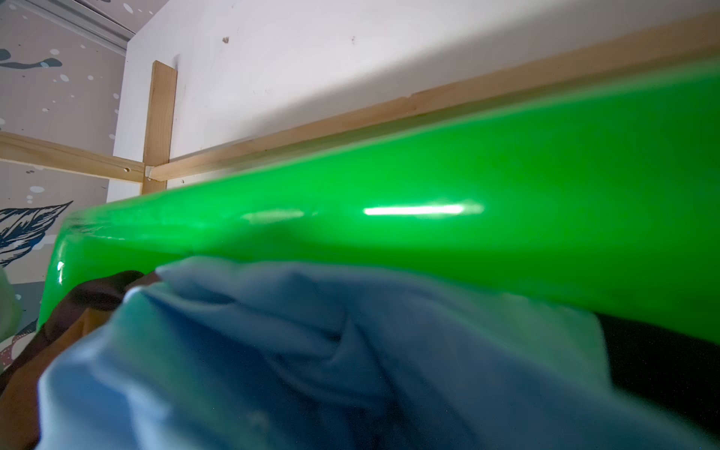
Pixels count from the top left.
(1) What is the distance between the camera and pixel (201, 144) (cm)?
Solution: ~27.0 cm
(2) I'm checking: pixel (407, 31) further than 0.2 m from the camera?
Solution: No
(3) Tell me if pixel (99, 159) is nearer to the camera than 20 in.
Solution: Yes
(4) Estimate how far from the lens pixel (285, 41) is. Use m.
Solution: ~0.200 m
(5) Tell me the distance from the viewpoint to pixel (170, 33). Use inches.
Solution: ~14.1 in
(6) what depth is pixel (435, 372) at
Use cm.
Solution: ~6.2 cm
